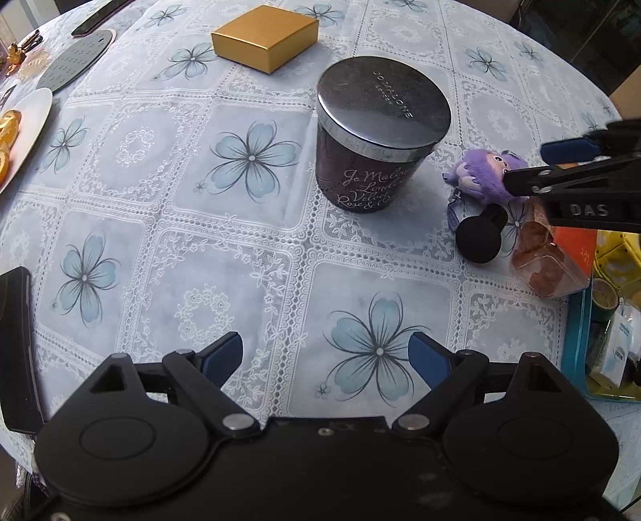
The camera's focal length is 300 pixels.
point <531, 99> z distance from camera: 31 cm.
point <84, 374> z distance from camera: 17 cm.
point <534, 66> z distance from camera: 34 cm.
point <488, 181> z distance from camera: 22 cm.
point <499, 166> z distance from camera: 22 cm.
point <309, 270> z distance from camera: 22 cm.
